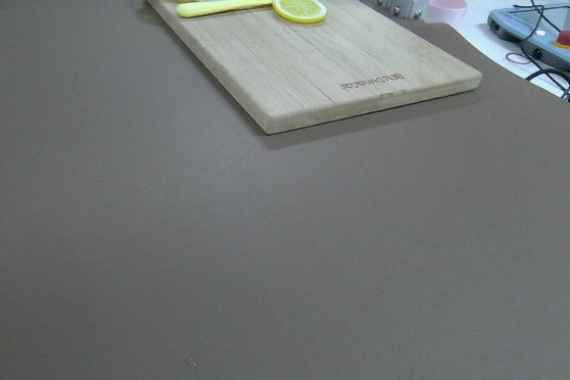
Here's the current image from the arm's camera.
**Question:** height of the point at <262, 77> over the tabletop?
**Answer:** Around 1.7 centimeters

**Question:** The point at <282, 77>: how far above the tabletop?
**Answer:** Around 1.7 centimeters

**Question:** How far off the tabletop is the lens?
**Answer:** Around 21.2 centimeters

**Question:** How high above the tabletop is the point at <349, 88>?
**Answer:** Around 1.7 centimeters

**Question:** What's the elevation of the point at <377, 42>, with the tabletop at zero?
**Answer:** Around 1.7 centimeters

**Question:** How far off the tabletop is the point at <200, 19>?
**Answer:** Around 1.7 centimeters

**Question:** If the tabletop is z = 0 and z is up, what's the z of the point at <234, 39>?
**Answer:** Around 1.7 centimeters

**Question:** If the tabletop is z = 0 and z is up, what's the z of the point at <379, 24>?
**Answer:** Around 1.7 centimeters

